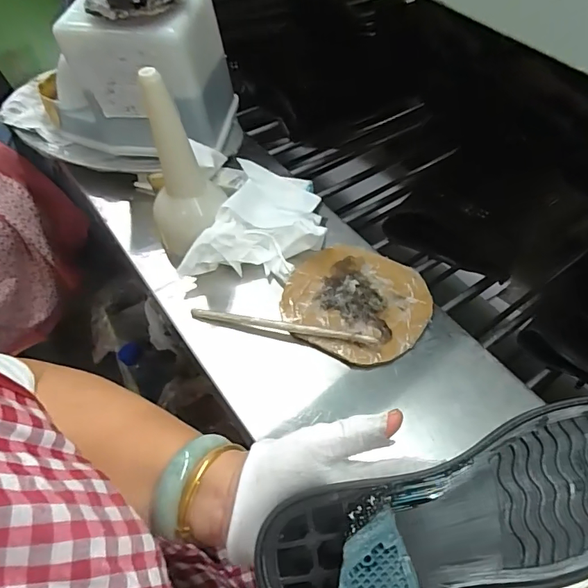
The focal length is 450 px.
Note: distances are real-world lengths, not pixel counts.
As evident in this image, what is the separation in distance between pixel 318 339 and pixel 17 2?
1.235 m

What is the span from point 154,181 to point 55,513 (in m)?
0.414

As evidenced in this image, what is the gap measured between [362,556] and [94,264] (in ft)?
3.579

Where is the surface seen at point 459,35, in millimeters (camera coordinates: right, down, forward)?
(283, -436, 756)

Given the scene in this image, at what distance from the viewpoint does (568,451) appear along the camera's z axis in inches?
9.85

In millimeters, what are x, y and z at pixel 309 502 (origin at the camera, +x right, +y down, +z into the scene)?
(10, 116, 246)

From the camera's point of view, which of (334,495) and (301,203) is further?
(301,203)

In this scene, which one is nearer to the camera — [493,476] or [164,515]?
[493,476]

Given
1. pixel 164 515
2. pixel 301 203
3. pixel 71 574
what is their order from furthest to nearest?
pixel 301 203
pixel 164 515
pixel 71 574

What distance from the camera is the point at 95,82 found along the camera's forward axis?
23.58 inches

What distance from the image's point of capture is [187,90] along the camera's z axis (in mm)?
576

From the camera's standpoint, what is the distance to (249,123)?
802 mm

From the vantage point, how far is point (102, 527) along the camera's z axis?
0.227 meters

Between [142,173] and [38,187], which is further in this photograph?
[38,187]

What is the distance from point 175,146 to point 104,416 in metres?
0.287

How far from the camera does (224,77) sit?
0.663 meters

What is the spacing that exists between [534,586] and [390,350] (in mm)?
246

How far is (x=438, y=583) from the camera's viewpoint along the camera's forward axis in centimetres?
22.5

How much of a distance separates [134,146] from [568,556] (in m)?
0.660

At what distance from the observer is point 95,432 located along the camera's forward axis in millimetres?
332

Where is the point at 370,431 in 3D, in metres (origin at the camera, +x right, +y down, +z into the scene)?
(0.047, 0.082, 0.262)

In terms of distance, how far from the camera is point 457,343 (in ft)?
1.498

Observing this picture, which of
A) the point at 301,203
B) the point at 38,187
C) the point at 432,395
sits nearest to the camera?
the point at 432,395
